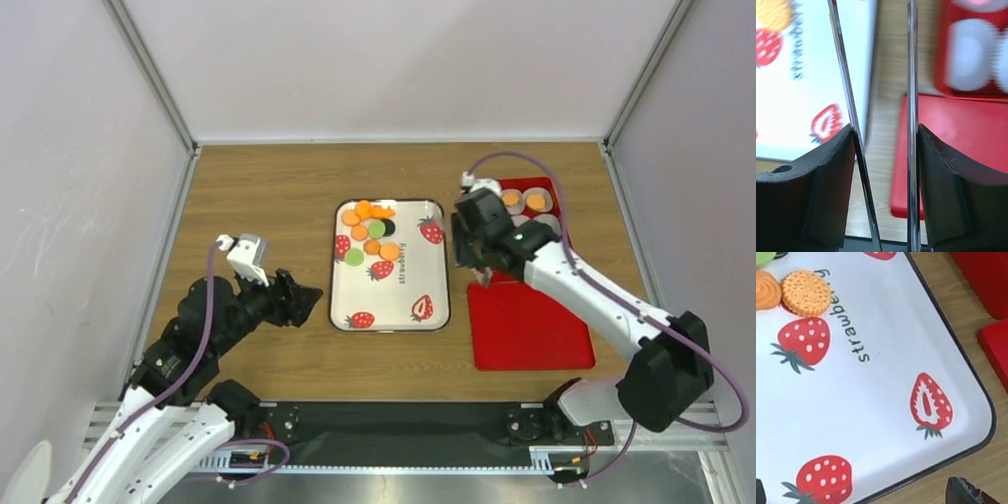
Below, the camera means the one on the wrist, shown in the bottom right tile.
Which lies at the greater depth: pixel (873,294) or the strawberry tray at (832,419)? pixel (873,294)
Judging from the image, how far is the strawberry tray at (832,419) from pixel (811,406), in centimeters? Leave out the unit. 2.1
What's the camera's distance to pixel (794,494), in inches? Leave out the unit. 14.1
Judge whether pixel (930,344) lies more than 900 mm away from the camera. No.
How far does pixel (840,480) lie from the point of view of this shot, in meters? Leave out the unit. 0.381
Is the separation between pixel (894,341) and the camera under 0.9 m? Yes.
